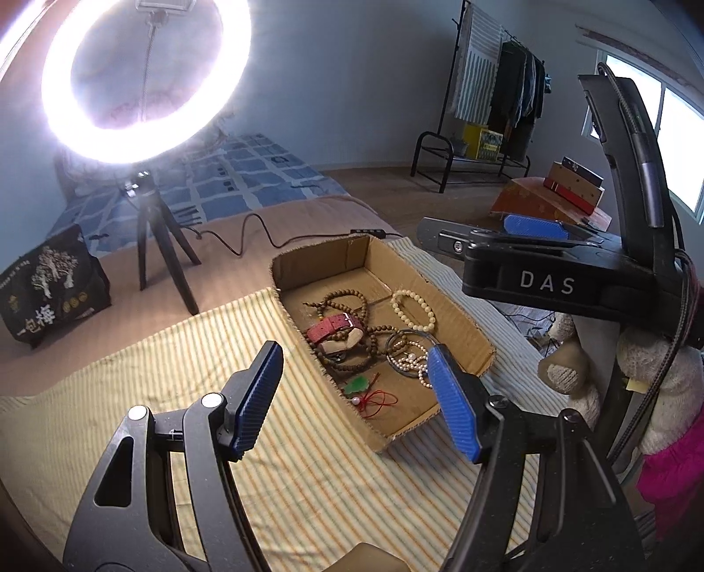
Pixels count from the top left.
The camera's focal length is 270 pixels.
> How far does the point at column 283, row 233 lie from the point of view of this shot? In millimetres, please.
Depth: 511 millimetres.
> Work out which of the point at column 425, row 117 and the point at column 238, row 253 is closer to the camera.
That's the point at column 238, row 253.
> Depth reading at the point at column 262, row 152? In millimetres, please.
The camera is 1024 millimetres from the point at column 262, row 152.
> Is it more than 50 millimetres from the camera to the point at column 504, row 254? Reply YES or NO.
YES
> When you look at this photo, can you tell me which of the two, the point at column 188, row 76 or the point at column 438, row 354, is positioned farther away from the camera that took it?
I think the point at column 188, row 76.
